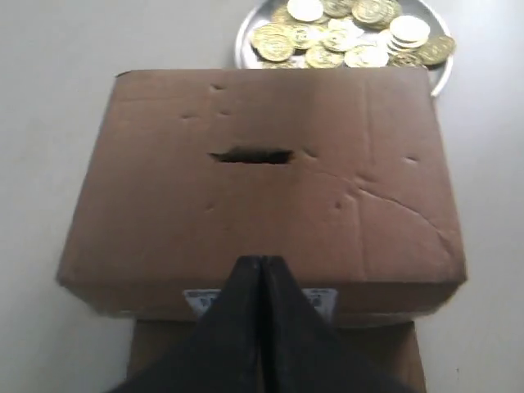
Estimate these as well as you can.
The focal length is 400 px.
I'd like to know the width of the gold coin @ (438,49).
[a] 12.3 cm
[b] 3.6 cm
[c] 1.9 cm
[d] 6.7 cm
b
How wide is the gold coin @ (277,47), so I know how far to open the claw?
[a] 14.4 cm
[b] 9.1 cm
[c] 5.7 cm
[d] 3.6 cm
d
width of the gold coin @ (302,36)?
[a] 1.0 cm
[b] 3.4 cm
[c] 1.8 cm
b
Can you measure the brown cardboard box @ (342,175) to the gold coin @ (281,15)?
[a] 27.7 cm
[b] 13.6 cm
a
